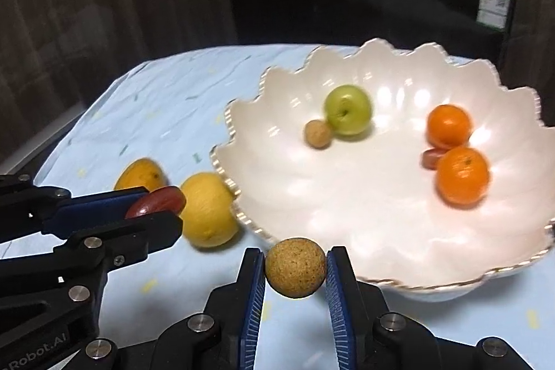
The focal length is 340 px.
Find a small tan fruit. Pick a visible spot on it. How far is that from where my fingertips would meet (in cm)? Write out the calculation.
Where the fingertips would meet: at (296, 261), depth ≈ 12.9 cm
Small tan fruit: at (294, 266), depth ≈ 11.0 cm
Forward = object depth - fingertip depth = 11.0 - 12.9 = -1.9 cm
Right of the fingertips ≈ -0.1 cm
Down from the fingertips ≈ -0.4 cm
Total distance = √(forward² + right² + down²) = √((-1.9)² + (-0.1)² + (-0.4)²) = 1.9 cm
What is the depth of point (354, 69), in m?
0.350
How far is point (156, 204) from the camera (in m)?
0.147
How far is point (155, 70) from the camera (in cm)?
49.4
